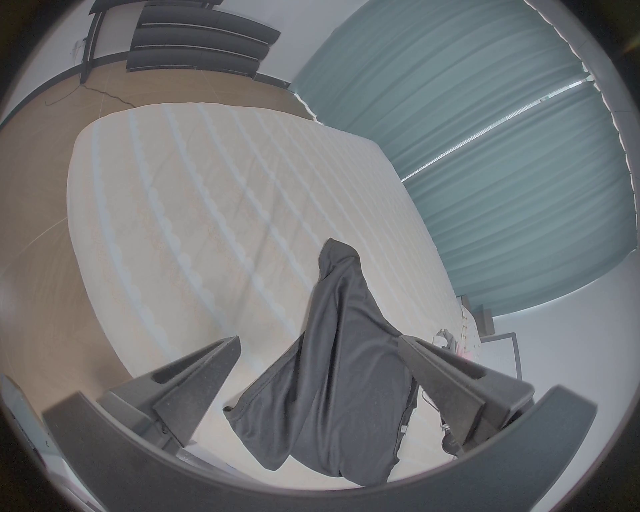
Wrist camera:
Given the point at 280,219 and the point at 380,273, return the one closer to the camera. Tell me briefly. The point at 280,219 is nearer the lens.
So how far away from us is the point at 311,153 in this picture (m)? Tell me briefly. 0.47 m or so.
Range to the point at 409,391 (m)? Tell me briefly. That's 0.39 m.
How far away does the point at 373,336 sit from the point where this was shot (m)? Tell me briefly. I'd estimate 0.37 m.
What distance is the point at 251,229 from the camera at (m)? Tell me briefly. Roughly 0.27 m from the viewpoint.
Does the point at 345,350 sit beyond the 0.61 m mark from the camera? No.
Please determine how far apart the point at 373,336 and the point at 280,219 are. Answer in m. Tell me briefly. About 0.32 m apart.
